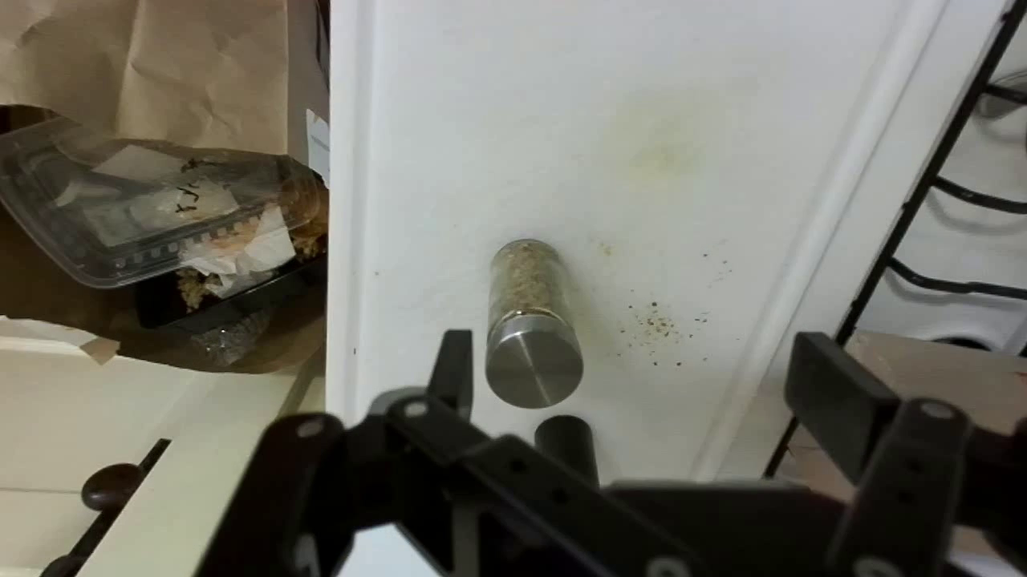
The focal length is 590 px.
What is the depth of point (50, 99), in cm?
37.6
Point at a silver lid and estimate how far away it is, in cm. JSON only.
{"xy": [533, 351], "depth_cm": 25.8}
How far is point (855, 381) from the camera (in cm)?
12.8
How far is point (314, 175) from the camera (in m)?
0.549
